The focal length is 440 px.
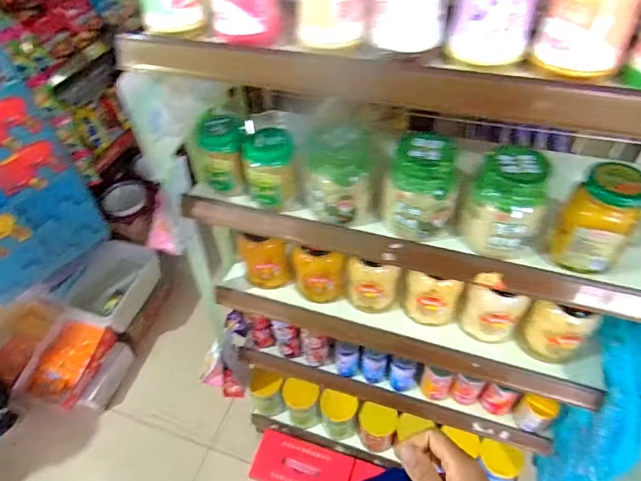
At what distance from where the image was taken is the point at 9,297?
1.36 m

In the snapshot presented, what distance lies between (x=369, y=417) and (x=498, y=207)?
78.8cm

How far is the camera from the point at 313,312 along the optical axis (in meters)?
0.93

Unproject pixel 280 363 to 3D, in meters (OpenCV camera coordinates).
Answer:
(-0.108, 0.328, 1.177)

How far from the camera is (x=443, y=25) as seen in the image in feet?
1.48

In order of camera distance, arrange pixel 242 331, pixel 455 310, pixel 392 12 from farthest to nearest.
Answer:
pixel 242 331
pixel 455 310
pixel 392 12

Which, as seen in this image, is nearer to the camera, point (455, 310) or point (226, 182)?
point (226, 182)

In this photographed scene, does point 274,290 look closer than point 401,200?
No

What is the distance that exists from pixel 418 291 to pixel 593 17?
499mm

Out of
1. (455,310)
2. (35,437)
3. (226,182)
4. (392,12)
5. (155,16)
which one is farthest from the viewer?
(35,437)

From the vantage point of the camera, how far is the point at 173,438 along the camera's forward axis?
141.0cm

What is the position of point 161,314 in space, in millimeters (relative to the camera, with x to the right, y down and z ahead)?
(-612, 285, 1690)

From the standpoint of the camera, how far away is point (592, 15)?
0.40 meters

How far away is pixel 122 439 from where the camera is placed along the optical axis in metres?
1.43

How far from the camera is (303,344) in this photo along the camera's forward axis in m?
1.04

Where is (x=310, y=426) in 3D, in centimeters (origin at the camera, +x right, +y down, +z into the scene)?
(-2.9, 53.2, 125.7)

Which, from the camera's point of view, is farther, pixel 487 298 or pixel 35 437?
pixel 35 437

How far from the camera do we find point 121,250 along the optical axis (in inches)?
63.83

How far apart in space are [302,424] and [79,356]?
0.82 m

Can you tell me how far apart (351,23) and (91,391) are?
1.44 meters

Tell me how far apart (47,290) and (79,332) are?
18.6cm

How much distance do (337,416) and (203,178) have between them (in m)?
0.77

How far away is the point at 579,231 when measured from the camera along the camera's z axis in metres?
0.55
